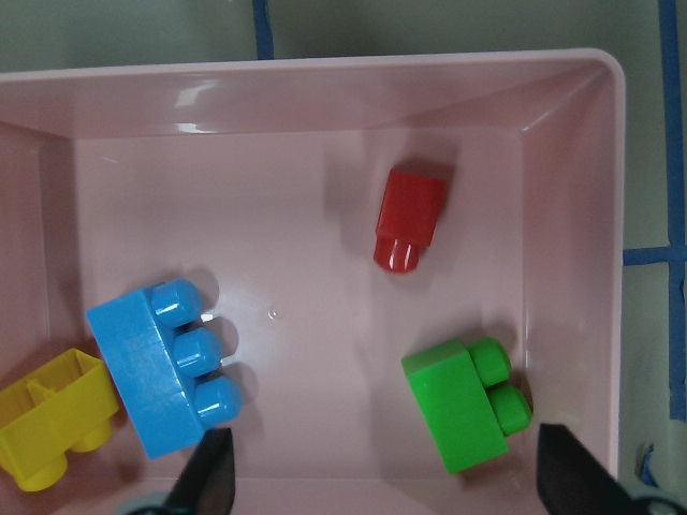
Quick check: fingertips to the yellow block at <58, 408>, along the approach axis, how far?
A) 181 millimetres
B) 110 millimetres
B)
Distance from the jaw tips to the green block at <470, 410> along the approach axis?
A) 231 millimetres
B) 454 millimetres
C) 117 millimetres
C)
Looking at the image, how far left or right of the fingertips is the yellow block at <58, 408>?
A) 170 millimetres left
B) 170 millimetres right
A)
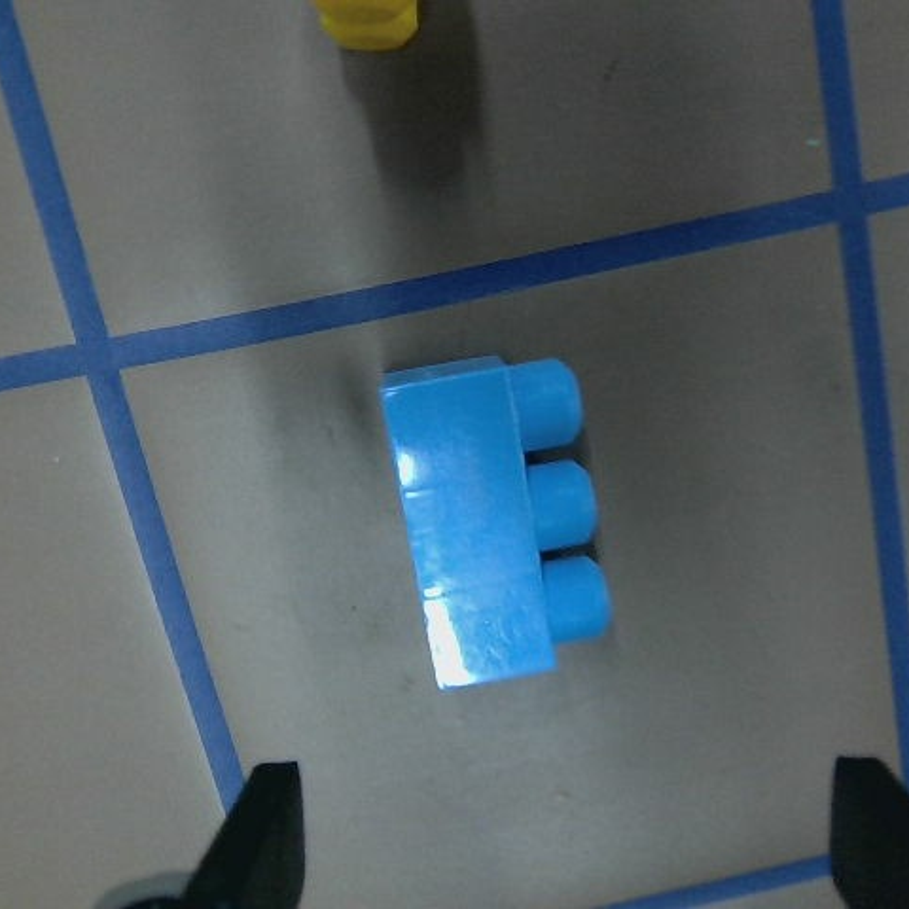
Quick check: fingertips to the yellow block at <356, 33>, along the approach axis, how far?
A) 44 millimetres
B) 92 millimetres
B)
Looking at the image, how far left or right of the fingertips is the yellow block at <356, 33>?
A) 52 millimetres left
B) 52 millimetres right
A)
